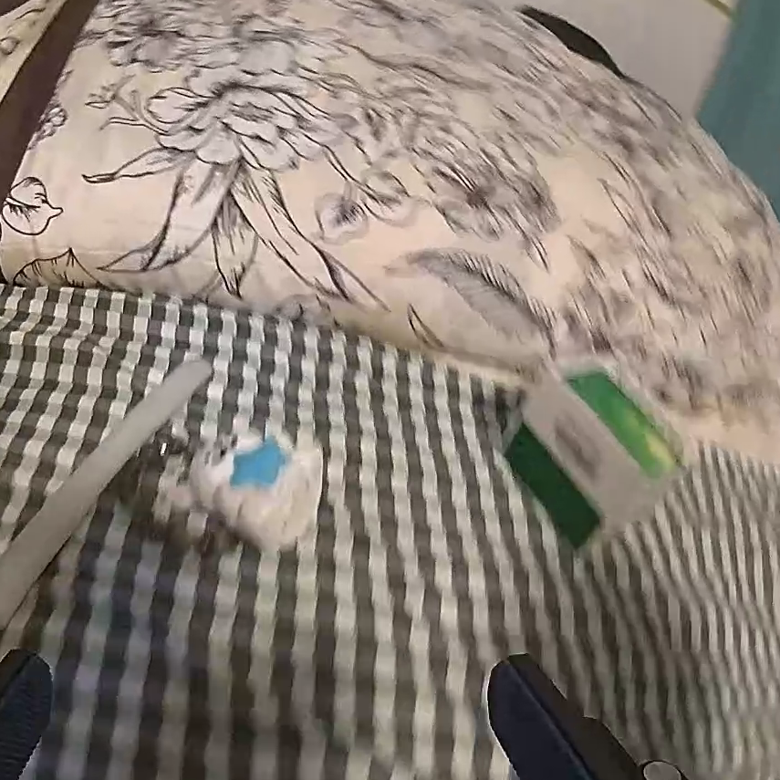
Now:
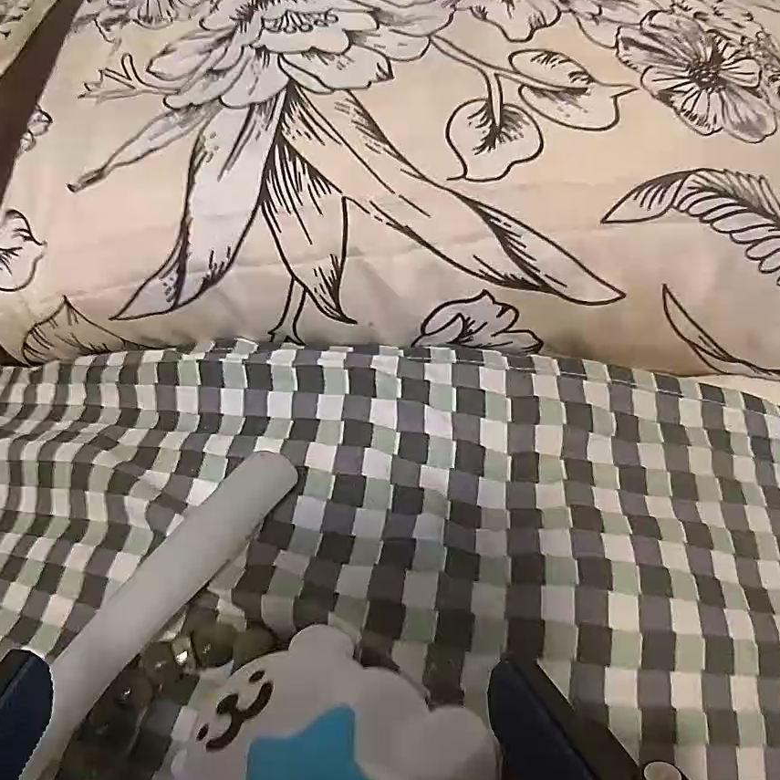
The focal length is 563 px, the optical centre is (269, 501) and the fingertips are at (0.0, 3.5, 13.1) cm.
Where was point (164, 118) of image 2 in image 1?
[157, 151]
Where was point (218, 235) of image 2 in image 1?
[183, 238]
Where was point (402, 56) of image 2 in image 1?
[306, 154]
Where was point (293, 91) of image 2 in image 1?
[241, 164]
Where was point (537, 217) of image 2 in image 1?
[352, 264]
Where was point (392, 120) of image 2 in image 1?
[290, 195]
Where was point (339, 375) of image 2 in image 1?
[231, 325]
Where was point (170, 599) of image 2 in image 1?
[152, 425]
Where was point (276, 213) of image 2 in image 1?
[219, 234]
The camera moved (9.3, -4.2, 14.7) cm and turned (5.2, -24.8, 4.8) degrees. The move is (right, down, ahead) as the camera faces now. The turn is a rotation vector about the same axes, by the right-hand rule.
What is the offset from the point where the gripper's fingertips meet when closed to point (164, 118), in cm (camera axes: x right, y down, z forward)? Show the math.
In image 1: (157, 151)
Lens distortion: too large to triangulate
Depth ≈ 18.7 cm
Right of the camera ≈ -4.2 cm
Down from the camera ≈ -15.6 cm
Offset = (right, down, depth) - fingertips = (-4.2, -15.6, 18.7) - (0.0, 3.5, 13.1) = (-4.2, -19.1, 5.6) cm
If I closed now, would that point be between the fingertips? no
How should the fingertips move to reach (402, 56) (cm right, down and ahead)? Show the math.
In image 1: (306, 154)
Lens distortion: too large to triangulate
Depth ≈ 15.2 cm
Right of the camera ≈ 4.8 cm
Down from the camera ≈ -16.1 cm
Offset = (right, down, depth) - fingertips = (4.8, -16.1, 15.2) - (0.0, 3.5, 13.1) = (4.8, -19.6, 2.1) cm
If I closed now, would that point be between the fingertips? no
